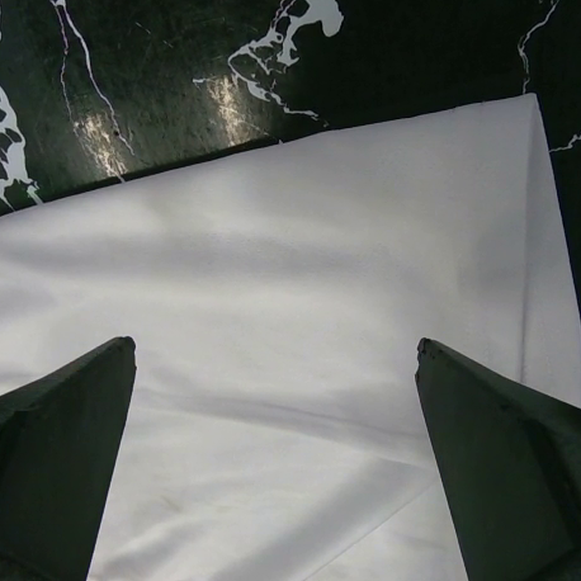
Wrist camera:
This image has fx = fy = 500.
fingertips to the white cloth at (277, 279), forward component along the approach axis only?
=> 4.0 cm
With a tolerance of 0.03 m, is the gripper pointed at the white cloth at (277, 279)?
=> yes
